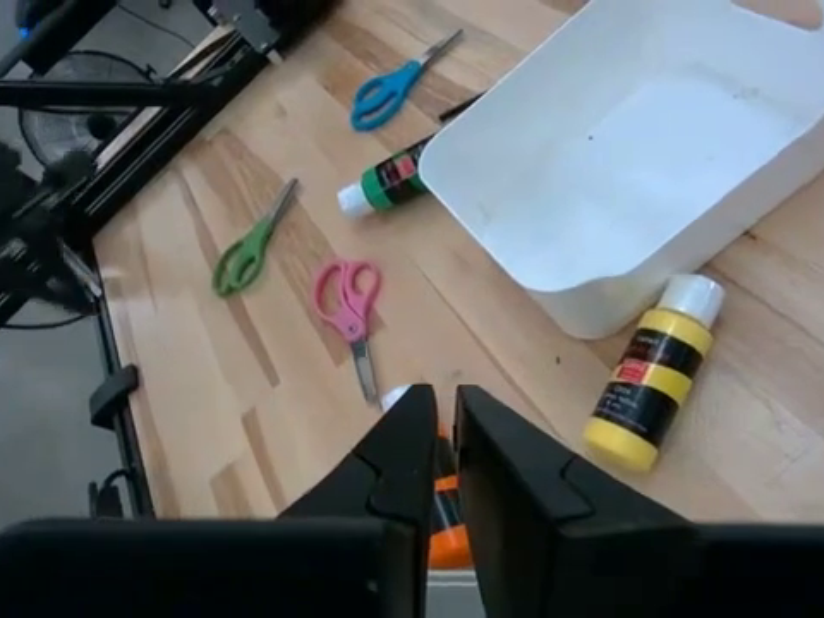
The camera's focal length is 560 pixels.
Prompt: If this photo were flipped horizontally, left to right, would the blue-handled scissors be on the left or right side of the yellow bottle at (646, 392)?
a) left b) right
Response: b

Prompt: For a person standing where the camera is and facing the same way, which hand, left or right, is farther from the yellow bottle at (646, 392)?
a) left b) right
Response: a

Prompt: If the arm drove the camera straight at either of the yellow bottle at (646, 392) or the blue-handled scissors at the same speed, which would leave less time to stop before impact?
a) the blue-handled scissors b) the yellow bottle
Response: b

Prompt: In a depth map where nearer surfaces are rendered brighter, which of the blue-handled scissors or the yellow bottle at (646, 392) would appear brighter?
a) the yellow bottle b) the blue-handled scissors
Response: a

